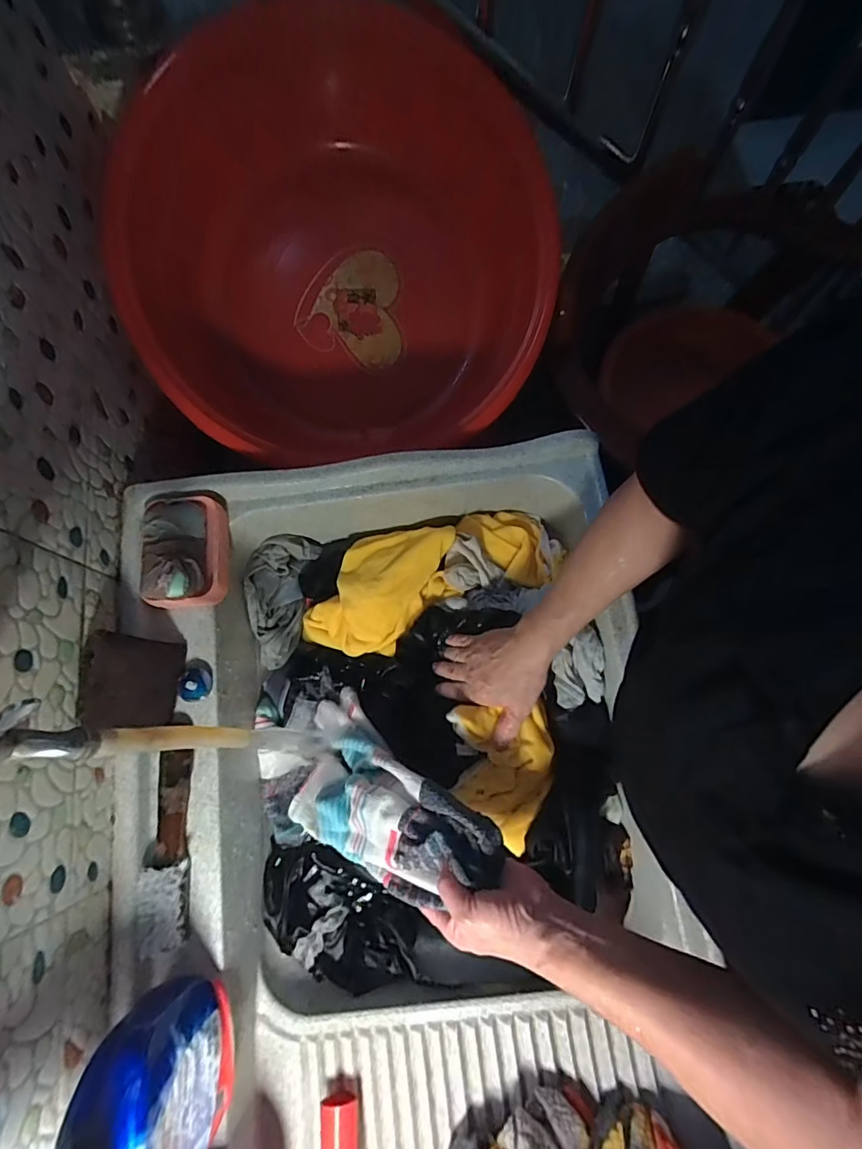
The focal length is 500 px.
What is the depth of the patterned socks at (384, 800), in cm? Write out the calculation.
Edge pixels: (316, 715), (498, 887)
Actual span ~ 26.9 cm
Apparent span = sqrt((498 - 316)**2 + (887 - 715)**2) = 250 px
Distance from the camera = focal length * actual span / apparent span = 500 * 26.9 / 250 = 53.8 cm
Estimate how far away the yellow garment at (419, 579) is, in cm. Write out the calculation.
Edge pixels: (301, 635), (542, 525)
Actual span ~ 35.3 cm
Apparent span = sqrt((542 - 301)**2 + (635 - 525)**2) = 265 px
Distance from the camera = focal length * actual span / apparent span = 500 * 35.3 / 265 = 66.6 cm
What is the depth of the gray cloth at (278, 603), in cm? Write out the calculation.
Edge pixels: (297, 535), (264, 670)
Actual span ~ 18.8 cm
Apparent span = sqrt((297 - 264)**2 + (670 - 535)**2) = 139 px
Distance from the camera = focal length * actual span / apparent span = 500 * 18.8 / 139 = 67.6 cm
